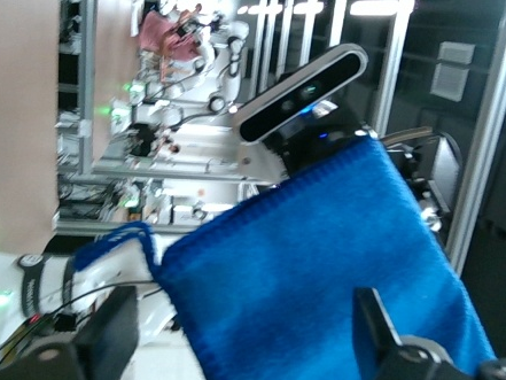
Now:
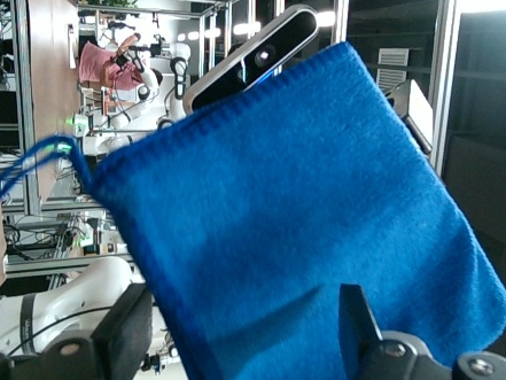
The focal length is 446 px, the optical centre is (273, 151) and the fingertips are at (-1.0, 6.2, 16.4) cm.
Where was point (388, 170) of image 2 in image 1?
[396, 251]
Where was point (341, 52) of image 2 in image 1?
[366, 150]
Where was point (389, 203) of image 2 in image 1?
[395, 281]
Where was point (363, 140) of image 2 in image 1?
[377, 226]
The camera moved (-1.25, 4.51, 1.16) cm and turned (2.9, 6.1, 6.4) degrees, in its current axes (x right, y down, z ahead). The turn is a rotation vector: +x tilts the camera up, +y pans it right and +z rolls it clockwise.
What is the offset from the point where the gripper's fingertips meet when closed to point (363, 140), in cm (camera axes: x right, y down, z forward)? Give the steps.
Same point in image 1: (377, 226)
Lens distortion: small
With the camera's turn undone = (377, 226) rotated by (-2.9, -6.1, -6.4) degrees = (338, 238)
Disparity in y = 238 - 140 = 98 px
Pixels from centre = 238 - 151 = 87 px
Depth = (focal length · move down - pixels from centre · move ahead) / disparity = (446 · 4.51 - 87 · 1.16) / 98 = (2011.46 - 100.92) / 98 = 1910.54 / 98 = 19.5 cm
Right of the camera = (x - centre x) · depth / focal length = (363 - 273) · 19.5 / 446 = 3.9 cm
Down from the camera = (y - centre y) · depth / focal length = (140 - 151) · 19.5 / 446 = -0.5 cm
Offset = (right, down, depth) - fingertips = (3.9, -0.5, 19.5) - (-1.0, 6.2, 16.4) = (4.9, -6.7, 3.1) cm
Between the fingers? no
